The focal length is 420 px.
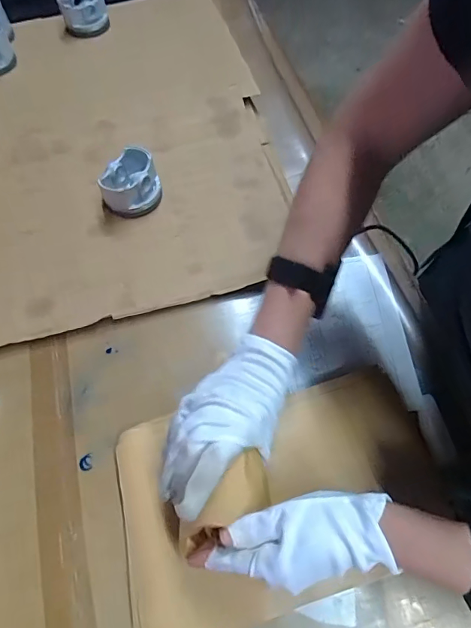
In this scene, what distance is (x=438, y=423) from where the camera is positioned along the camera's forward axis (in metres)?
0.459

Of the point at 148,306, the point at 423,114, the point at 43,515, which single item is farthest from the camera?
the point at 148,306

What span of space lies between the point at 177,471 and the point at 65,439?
6.75 inches

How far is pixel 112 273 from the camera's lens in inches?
21.36

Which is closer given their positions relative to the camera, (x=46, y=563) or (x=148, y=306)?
(x=46, y=563)

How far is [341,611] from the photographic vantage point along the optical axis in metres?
0.397

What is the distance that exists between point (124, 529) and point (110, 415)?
0.121m

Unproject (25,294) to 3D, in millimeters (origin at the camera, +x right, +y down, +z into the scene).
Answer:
(-262, -24, 529)

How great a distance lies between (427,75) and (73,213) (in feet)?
1.542

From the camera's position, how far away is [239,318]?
0.531 meters

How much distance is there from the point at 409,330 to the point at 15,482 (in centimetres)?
48.0

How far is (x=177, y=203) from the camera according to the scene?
0.594 meters

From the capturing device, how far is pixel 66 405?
0.479 m

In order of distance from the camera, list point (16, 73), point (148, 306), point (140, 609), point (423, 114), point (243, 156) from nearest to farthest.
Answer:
point (423, 114) → point (140, 609) → point (148, 306) → point (243, 156) → point (16, 73)

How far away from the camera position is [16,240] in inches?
22.71

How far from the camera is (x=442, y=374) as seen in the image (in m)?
0.491

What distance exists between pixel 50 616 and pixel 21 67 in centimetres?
85.3

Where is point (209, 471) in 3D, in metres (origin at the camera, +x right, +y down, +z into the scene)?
(-0.020, 0.126, 0.339)

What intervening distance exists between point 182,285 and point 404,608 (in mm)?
412

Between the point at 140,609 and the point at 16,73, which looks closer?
the point at 140,609

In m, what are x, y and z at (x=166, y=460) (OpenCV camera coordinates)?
(-0.063, 0.134, 0.388)

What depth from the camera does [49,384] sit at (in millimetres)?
489

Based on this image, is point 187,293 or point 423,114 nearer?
point 423,114
